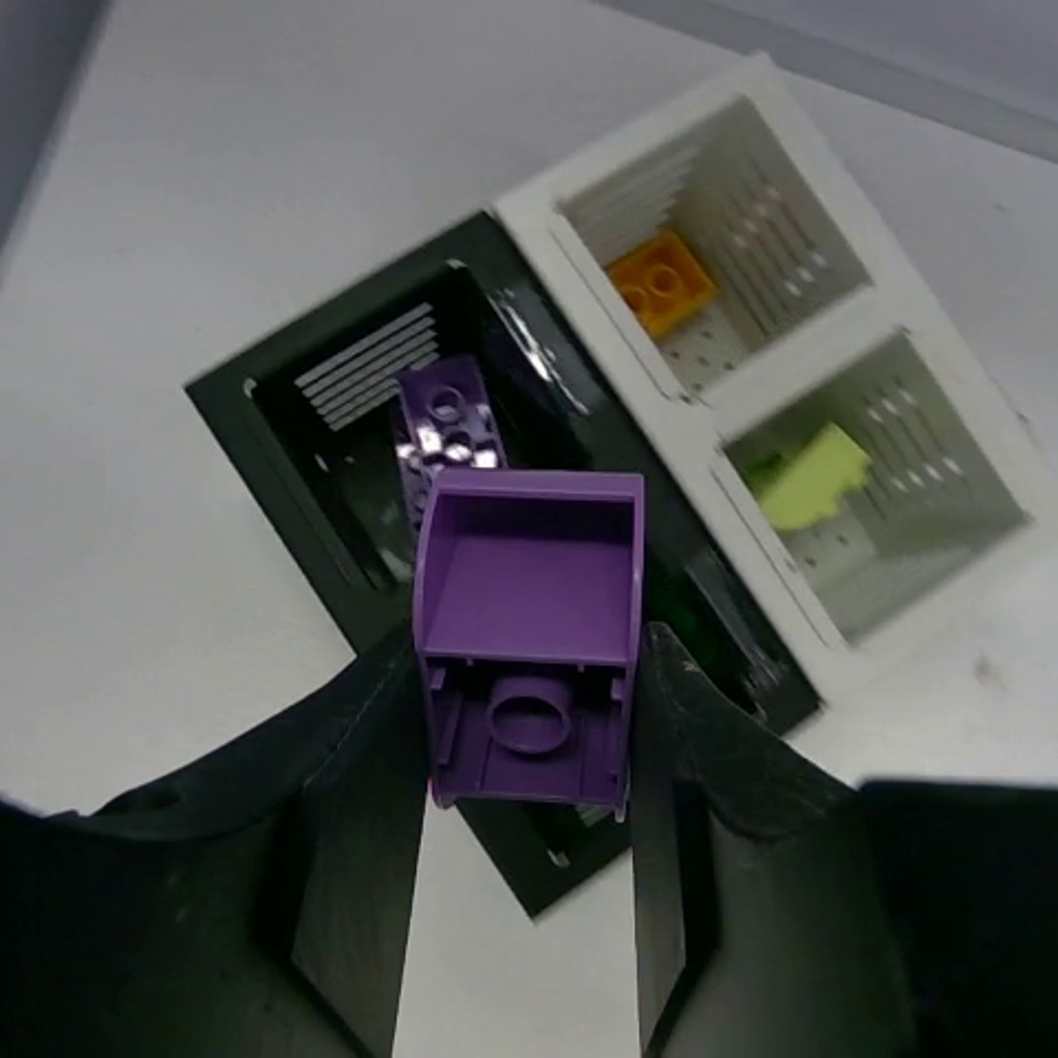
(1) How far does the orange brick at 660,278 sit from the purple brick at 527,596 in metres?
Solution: 0.265
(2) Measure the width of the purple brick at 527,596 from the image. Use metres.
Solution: 0.031
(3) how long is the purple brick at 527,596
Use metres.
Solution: 0.052
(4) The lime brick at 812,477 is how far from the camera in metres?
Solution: 0.317
